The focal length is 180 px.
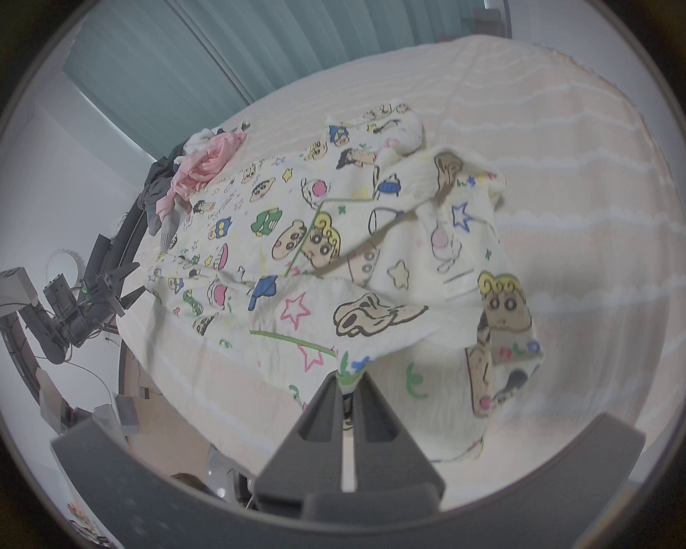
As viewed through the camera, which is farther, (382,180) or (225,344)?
(225,344)

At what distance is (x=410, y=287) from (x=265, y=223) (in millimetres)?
199

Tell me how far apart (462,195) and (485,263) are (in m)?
0.060

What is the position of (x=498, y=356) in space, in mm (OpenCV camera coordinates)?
(98, 52, 90)

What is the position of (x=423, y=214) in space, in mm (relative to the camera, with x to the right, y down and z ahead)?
(64, -48, 137)

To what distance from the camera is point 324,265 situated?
165 mm

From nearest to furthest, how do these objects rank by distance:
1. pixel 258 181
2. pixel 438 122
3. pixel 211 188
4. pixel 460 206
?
pixel 460 206 < pixel 438 122 < pixel 258 181 < pixel 211 188

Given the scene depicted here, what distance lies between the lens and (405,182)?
0.129m

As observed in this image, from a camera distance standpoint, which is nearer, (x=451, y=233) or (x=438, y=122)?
(x=451, y=233)

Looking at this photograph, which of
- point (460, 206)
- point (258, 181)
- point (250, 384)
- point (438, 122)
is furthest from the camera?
point (258, 181)

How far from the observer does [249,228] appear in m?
0.239

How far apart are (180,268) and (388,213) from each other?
1.087ft

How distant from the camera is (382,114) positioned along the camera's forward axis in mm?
244

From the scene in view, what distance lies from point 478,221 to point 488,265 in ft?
0.114

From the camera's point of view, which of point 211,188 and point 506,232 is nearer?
point 506,232

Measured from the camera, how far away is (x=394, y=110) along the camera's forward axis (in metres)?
0.231

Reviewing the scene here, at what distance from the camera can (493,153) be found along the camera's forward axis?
0.152m

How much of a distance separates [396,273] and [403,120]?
22.1 centimetres

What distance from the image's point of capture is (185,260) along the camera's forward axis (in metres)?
0.299

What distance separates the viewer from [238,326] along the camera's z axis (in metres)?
0.168

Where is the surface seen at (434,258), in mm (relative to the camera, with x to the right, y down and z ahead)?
(73, -13, 139)

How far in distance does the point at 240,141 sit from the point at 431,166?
631 mm

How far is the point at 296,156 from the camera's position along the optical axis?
0.272 m
